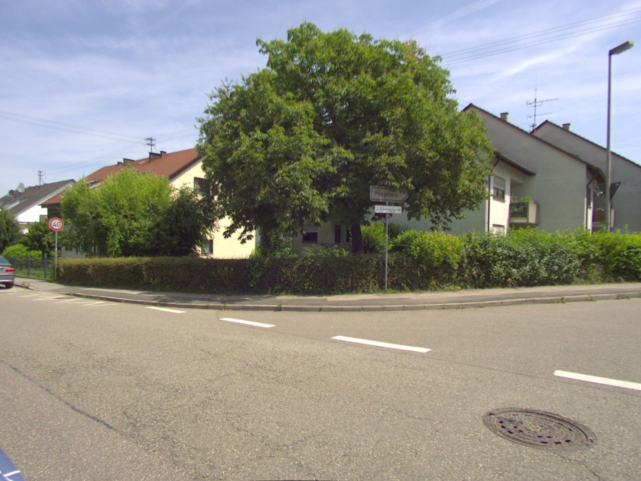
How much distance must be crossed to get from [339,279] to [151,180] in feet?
67.7

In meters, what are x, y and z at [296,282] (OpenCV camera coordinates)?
(-0.72, 1.21, 11.83)

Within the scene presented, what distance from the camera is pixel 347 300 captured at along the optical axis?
35.1 ft

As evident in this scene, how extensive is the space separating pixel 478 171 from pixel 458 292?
14.8 feet

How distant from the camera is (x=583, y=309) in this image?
974 centimetres

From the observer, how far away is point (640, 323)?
782 centimetres

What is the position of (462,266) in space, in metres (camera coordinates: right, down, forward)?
(4.45, 0.80, 12.88)

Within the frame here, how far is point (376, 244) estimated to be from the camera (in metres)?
20.9

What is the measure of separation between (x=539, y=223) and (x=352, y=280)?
20593 millimetres

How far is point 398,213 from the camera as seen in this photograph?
1193 centimetres

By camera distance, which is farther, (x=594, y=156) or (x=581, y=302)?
(x=594, y=156)

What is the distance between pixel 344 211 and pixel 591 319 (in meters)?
6.52

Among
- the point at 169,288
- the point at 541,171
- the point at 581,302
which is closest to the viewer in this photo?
the point at 581,302

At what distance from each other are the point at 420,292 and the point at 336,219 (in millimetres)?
3176

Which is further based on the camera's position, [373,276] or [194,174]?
[194,174]

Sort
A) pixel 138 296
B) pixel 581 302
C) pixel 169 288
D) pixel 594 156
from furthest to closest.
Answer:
pixel 594 156 > pixel 169 288 > pixel 138 296 > pixel 581 302

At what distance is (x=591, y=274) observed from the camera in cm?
1420

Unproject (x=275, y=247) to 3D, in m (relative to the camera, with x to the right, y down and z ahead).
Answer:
(-3.00, 0.44, 26.40)

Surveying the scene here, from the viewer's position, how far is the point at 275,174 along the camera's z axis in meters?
11.9

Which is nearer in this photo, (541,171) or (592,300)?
(592,300)

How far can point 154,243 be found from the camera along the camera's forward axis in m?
24.8

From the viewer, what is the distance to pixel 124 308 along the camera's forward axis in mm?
10459

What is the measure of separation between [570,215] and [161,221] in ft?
87.0
